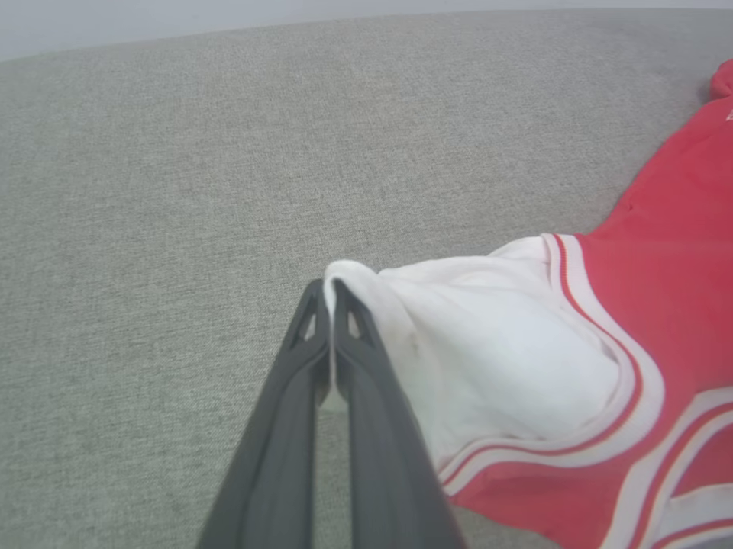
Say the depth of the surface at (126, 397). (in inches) About 6 inches
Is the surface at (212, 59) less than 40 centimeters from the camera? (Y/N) Y
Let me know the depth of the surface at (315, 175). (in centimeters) About 22 centimeters
